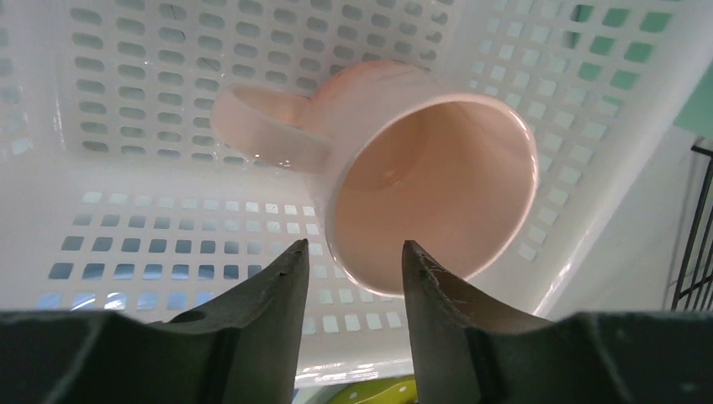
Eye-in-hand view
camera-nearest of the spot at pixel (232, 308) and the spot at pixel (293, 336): spot at pixel (232, 308)
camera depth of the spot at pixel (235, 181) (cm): 20.6
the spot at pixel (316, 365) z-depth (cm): 14.4
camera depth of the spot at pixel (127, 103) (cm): 16.8
